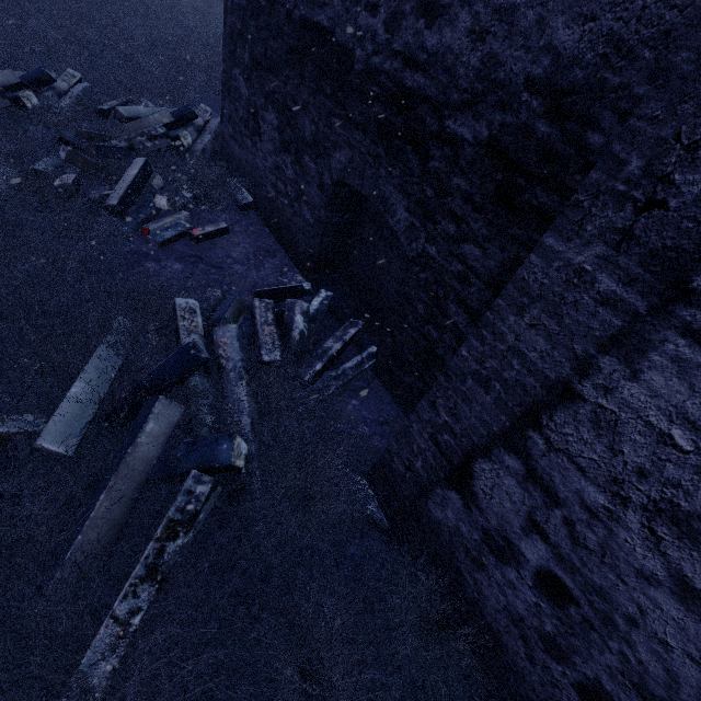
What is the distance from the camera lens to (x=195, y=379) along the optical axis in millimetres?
2465

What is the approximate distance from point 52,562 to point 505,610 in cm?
231

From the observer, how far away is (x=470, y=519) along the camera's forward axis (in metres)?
1.89

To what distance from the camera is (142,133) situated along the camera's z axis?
192 inches

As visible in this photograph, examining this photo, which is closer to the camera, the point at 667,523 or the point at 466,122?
the point at 667,523

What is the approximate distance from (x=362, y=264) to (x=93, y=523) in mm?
3363

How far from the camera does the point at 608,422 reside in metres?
1.24

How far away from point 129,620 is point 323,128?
405 centimetres

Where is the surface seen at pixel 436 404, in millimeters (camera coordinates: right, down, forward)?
(476, 300, 1942)

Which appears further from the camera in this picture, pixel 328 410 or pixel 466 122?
pixel 328 410

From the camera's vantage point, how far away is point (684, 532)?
112 cm

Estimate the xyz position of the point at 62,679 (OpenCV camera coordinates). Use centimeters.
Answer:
(-121, 139, 148)

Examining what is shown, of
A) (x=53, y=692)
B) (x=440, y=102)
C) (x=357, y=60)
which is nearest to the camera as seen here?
(x=53, y=692)

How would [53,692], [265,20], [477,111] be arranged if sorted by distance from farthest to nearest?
[265,20] → [477,111] → [53,692]

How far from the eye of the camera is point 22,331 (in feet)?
8.72

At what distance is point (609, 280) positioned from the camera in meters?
1.16

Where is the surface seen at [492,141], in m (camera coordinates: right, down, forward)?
(0.87, -1.28, 2.16)

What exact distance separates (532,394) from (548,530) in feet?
1.99

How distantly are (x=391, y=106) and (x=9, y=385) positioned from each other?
328 cm

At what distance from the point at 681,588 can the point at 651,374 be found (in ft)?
2.37

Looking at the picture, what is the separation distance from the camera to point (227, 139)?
223 inches

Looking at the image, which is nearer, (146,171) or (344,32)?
(344,32)

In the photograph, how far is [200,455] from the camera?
87.3 inches
